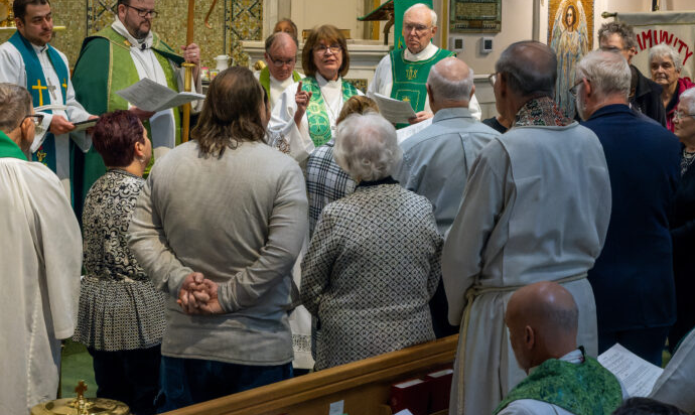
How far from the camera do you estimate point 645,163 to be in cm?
419

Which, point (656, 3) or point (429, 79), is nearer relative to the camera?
point (429, 79)

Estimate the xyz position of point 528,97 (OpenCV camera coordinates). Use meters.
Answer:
(0.55, -0.33, 3.51)

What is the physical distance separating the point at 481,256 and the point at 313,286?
567 mm

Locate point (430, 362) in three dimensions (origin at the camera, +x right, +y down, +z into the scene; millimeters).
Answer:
(264, 491, 3723)

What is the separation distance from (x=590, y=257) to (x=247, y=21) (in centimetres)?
879

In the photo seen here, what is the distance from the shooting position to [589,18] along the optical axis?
11.7 m

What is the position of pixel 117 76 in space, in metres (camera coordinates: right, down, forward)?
(-1.36, -0.77, 6.80)

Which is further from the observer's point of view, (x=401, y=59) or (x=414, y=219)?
(x=401, y=59)

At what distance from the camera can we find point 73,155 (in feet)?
21.9

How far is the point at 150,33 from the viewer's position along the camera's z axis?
22.8ft

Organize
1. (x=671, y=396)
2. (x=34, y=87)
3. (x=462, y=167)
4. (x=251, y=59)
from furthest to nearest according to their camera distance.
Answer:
1. (x=251, y=59)
2. (x=34, y=87)
3. (x=462, y=167)
4. (x=671, y=396)

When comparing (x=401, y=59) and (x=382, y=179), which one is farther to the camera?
(x=401, y=59)

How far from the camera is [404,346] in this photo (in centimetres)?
371

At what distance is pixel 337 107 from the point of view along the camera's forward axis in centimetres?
642

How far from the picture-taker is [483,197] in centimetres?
341

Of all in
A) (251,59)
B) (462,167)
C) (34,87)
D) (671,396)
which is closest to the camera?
(671,396)

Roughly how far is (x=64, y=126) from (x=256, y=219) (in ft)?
8.81

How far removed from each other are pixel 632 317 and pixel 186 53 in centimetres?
354

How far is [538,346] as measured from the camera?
270 cm

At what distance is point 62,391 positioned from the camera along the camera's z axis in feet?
18.6

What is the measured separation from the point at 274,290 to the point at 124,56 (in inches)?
137

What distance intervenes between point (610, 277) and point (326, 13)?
26.1 feet
